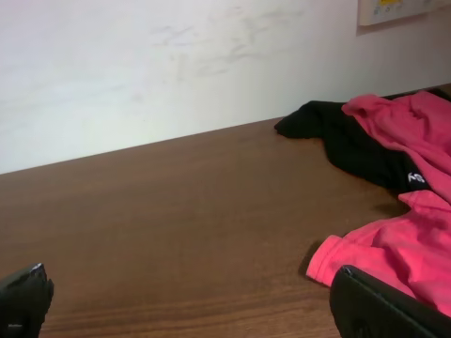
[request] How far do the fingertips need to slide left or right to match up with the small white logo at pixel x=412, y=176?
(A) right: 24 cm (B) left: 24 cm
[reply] A
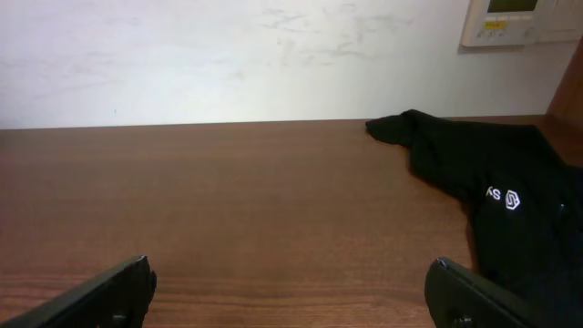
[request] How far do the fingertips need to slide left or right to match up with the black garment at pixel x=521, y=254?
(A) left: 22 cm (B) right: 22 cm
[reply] B
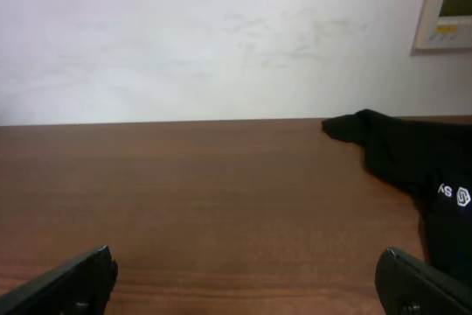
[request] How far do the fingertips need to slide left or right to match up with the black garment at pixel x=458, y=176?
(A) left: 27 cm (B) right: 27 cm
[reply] B
